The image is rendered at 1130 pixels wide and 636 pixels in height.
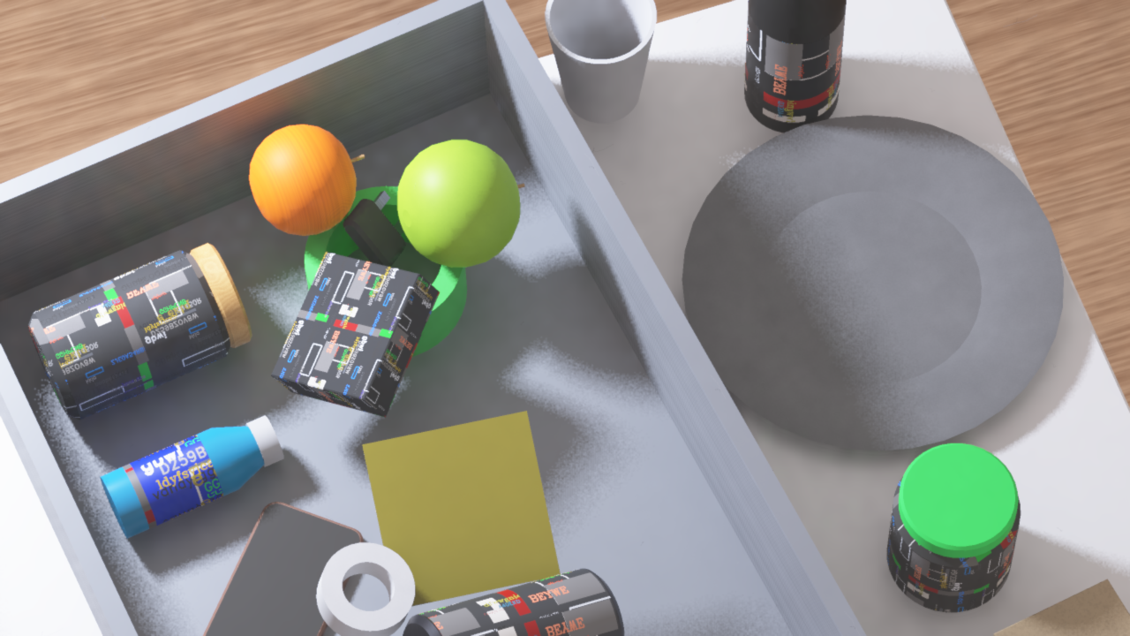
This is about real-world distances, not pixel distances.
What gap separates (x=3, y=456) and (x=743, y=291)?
49.1cm

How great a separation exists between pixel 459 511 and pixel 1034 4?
48.95 inches

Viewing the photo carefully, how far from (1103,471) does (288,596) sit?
1.723 ft

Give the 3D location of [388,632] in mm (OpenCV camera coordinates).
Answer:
(-106, 189, 2319)

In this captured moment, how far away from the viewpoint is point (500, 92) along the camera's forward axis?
2.56 m

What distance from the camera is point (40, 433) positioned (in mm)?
2358

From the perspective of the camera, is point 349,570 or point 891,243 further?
point 891,243

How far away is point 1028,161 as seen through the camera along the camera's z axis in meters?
3.35

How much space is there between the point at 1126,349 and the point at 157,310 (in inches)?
43.39

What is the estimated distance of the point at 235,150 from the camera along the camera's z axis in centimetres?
251.1

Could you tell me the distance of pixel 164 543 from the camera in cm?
245.0

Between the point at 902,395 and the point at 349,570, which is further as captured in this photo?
the point at 902,395

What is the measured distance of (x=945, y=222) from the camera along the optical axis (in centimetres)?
254.7

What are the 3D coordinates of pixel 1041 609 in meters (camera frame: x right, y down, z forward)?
(0.299, 0.182, 2.421)

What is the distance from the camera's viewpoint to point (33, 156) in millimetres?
3376

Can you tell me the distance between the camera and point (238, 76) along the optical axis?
11.189ft

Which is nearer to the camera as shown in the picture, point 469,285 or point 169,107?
point 469,285
